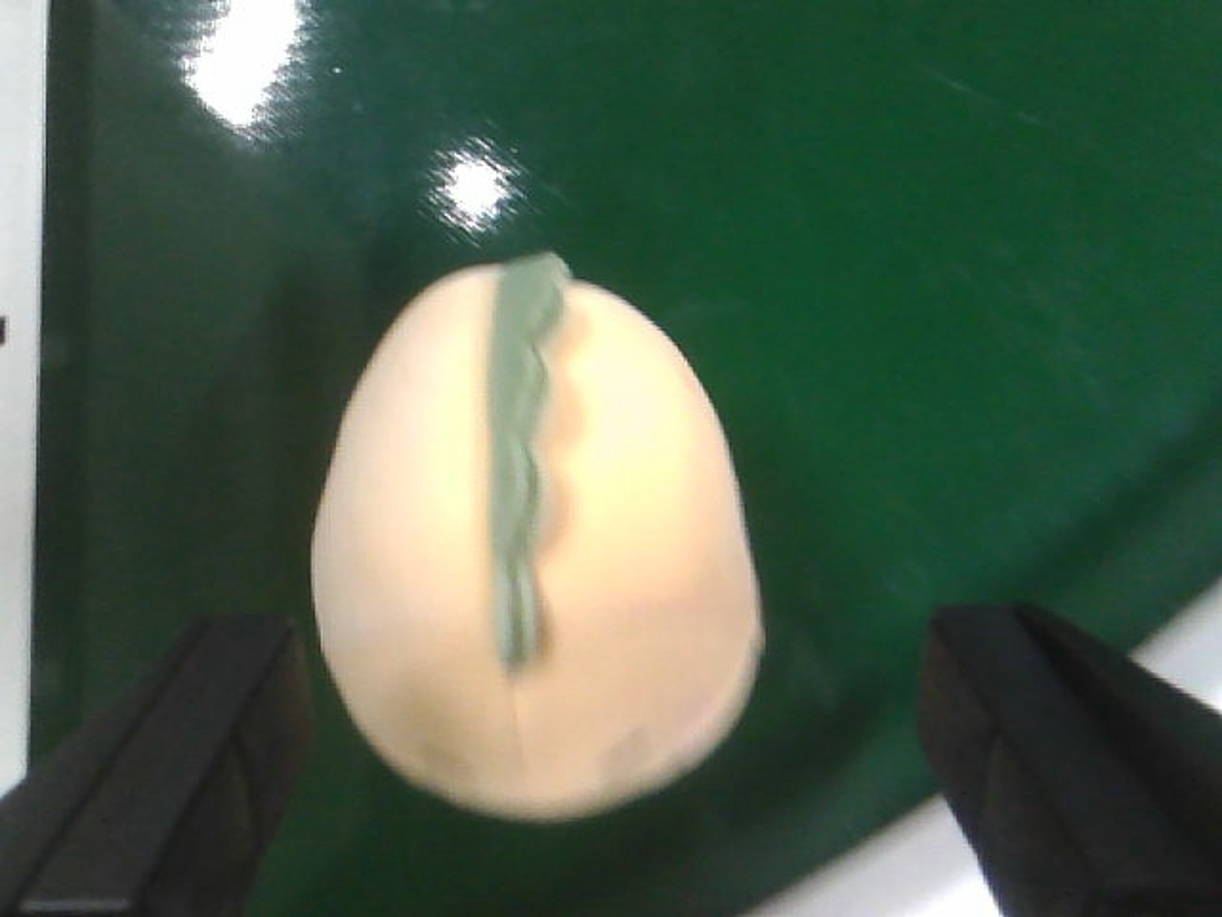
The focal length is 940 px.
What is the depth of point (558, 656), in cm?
13.2
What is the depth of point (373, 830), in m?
0.189
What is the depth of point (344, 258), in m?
0.212
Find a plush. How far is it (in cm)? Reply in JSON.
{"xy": [613, 572], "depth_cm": 13.4}
